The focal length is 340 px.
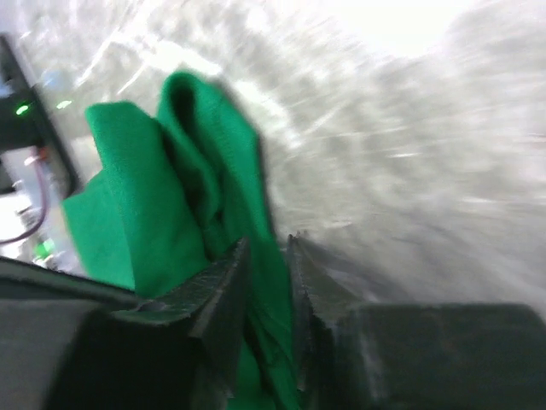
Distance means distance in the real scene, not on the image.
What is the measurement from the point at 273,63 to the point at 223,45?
0.03 m

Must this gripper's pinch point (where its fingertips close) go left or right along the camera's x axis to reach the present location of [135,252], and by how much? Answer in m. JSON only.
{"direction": "left", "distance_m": 0.055}

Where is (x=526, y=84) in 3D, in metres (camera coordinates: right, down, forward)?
(0.056, -0.027, 0.075)

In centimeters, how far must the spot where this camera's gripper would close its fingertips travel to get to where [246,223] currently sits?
1.8

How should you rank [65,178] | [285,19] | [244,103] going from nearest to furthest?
1. [285,19]
2. [244,103]
3. [65,178]

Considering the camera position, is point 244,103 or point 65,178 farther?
point 65,178

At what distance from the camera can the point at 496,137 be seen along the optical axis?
82 millimetres

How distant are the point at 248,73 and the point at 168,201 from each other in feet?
0.22

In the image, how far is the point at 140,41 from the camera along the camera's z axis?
7.36 inches

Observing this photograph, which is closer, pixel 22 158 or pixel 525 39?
pixel 525 39

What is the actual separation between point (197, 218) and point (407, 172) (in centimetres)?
10.5

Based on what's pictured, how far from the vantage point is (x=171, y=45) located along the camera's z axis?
0.17 meters

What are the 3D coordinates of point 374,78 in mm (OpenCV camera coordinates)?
(28, -37, 99)

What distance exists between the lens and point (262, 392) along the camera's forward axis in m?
0.17

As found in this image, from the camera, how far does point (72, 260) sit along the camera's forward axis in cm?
58.9

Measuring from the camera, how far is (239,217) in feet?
0.53

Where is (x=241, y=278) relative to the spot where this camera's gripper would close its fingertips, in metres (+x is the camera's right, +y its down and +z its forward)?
(-0.009, 0.010, -0.022)

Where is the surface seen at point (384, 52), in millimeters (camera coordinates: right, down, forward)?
(30, -43, 95)

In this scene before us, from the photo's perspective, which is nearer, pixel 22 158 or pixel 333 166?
pixel 333 166

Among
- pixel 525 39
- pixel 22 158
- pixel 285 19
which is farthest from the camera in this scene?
pixel 22 158

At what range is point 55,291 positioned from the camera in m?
0.11

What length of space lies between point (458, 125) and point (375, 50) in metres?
0.03

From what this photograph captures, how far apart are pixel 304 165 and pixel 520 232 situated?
0.07m

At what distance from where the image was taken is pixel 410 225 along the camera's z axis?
0.11 metres

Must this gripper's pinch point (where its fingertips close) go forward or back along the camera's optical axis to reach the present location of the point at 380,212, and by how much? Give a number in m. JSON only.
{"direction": "back", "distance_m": 0.036}

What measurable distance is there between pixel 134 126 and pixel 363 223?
0.364ft

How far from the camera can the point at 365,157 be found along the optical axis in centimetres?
11.1
